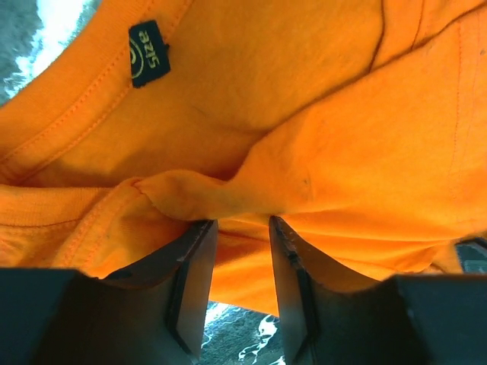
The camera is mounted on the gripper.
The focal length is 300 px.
**Question:** Quick check: width of the small dark label at (149, 61)?
**Answer:** The small dark label at (149, 61) is roughly 1.2 centimeters across.

**Question:** What's the spatial distance between the orange cloth at (332, 117) and the small dark label at (149, 61)?
**Answer:** The segment joining the orange cloth at (332, 117) and the small dark label at (149, 61) has a length of 8.0 centimeters.

**Question:** Which one is closer to the lens, the orange cloth at (332, 117) or the small dark label at (149, 61), in this image?
**Answer:** In this photo, of the orange cloth at (332, 117) and the small dark label at (149, 61), the one closer to the camera is the small dark label.

